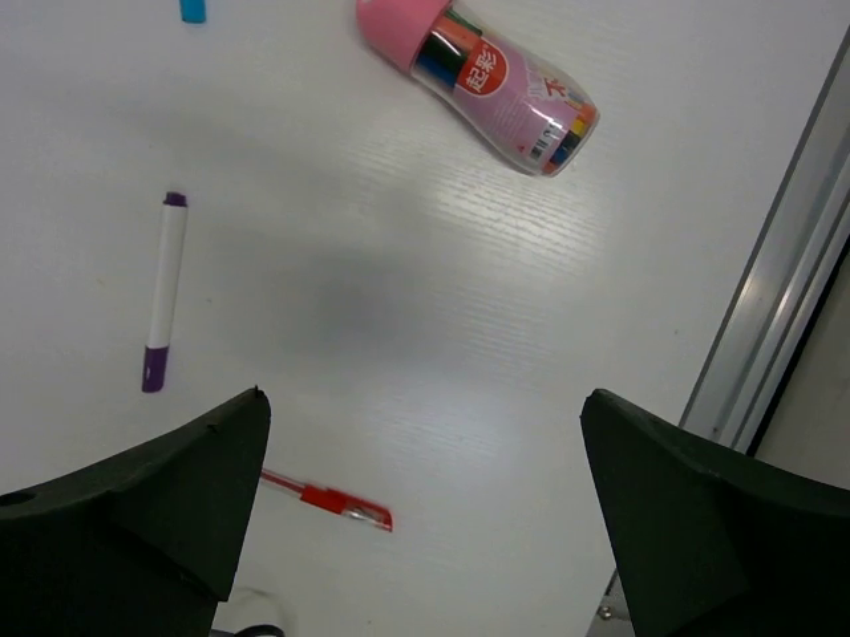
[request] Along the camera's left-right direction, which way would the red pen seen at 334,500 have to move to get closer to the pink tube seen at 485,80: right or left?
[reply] right
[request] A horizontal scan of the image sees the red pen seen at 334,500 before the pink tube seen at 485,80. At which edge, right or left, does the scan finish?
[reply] right
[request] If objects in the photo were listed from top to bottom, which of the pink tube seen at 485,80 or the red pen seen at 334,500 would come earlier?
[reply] the pink tube
